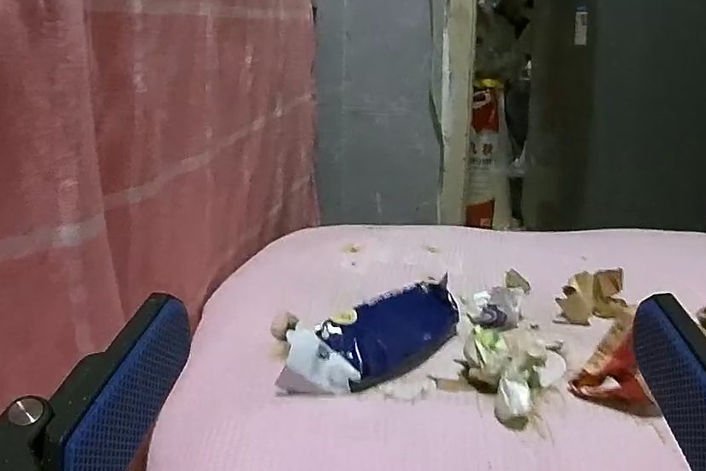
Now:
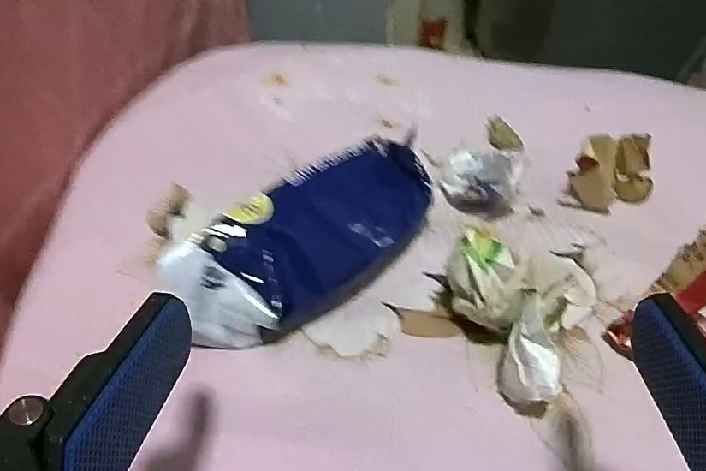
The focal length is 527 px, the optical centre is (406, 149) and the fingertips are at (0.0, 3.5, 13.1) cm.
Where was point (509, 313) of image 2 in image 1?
[500, 370]
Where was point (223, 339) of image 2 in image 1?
[327, 388]
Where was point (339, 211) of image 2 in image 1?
[400, 319]
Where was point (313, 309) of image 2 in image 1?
[383, 375]
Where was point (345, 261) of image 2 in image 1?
[404, 347]
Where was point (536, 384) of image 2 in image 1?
[514, 403]
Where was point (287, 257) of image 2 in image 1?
[367, 344]
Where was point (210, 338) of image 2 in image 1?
[319, 387]
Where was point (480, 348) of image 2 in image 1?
[485, 396]
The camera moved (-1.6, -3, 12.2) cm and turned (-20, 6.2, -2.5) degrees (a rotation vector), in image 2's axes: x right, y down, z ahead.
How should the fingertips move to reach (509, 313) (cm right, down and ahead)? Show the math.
Match in image 1: (500, 370)
Lens distortion: too large to triangulate
Depth by eye: about 15.9 cm
Right of the camera: about 3.3 cm
Down from the camera: about 5.2 cm
From the fingertips = (right, down, depth) - fingertips = (3.3, 5.2, 15.9) - (0.0, 3.5, 13.1) = (3.3, 1.7, 2.8) cm
Between the fingers? no
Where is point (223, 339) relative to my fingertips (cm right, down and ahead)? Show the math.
Match in image 1: (327, 388)
Lens distortion: too large to triangulate
Depth by eye: about 14.9 cm
Right of the camera: about -5.7 cm
Down from the camera: about 5.9 cm
From the fingertips = (right, down, depth) - fingertips = (-5.7, 5.9, 14.9) - (0.0, 3.5, 13.1) = (-5.7, 2.4, 1.8) cm
Between the fingers? no
